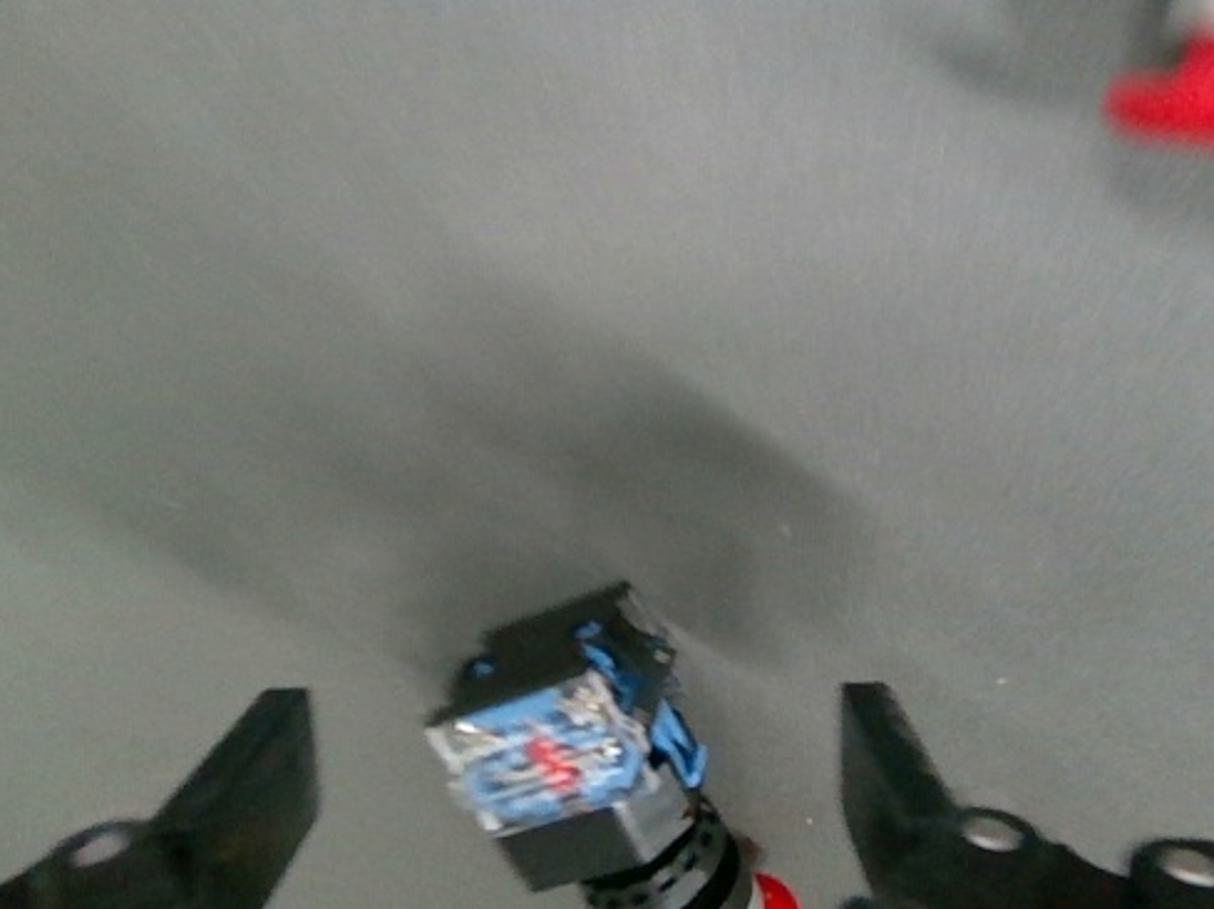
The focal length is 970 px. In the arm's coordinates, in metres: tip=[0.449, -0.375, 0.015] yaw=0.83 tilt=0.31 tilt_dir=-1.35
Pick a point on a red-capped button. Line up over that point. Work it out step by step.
Red-capped button: at (564, 746)
Spot straight below the gripper: (580, 754)
Gap right in the image ≈ 0.000 m
Gap up in the image ≈ 0.008 m
Image right, in the arm's axes = (cos(yaw), sin(yaw)) = (cos(0.83), sin(0.83)) = (0.675, 0.738)
Image up, in the arm's axes = (-sin(yaw), cos(yaw)) = (-0.738, 0.675)
Move = gap right · image right + gap up · image up = 0.000 · (0.675, 0.738) + 0.008 · (-0.738, 0.675) = (-0.006, 0.005) m
Target = tip + move = (0.449, -0.375) + (-0.006, 0.005) = (0.443, -0.370) m
Length of the move = √((-0.006)² + 0.005²) = 0.008 m
Already lined up (within 0.02 m)? 0.008 < 0.02, so yes
